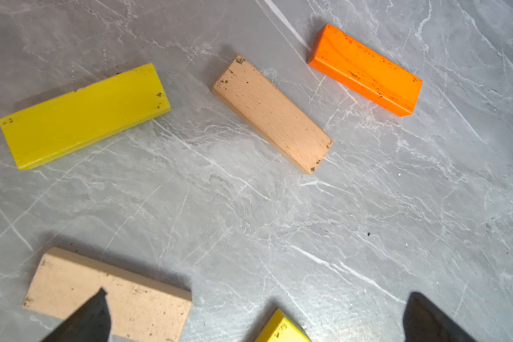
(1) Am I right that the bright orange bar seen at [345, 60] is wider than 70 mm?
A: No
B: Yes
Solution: A
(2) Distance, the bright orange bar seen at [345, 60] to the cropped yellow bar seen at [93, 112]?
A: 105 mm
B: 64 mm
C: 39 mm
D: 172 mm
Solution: D
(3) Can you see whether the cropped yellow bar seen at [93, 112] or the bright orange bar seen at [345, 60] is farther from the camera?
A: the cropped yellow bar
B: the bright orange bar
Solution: B
